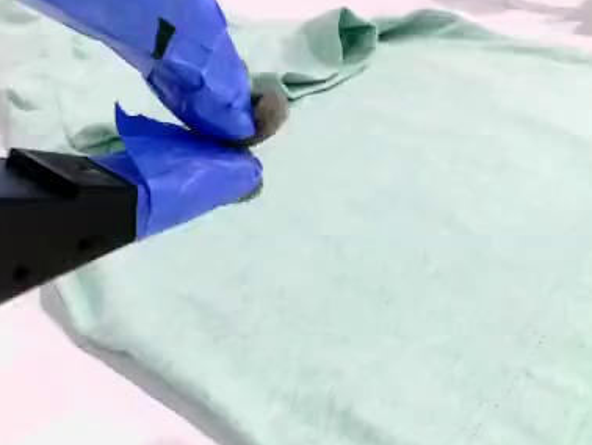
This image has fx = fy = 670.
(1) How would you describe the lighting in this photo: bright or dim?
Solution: Very bright, somewhat overexposed
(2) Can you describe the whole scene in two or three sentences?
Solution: A pale green cloth is spread over a whitish surface, with some bunched folds near the top. Gripper fingers wrapped in blue tape, one attached to a black part, reach in from the left. The surroundings are washed out and nearly white.
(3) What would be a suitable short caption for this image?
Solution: A blue-taped gripper reaches over a pale green cloth on a white surface.
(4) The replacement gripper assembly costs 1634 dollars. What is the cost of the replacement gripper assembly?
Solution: The replacement gripper assembly costs 1634 dollars.
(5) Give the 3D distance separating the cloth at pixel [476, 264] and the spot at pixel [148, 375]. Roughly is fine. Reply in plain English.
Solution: ~91 mm
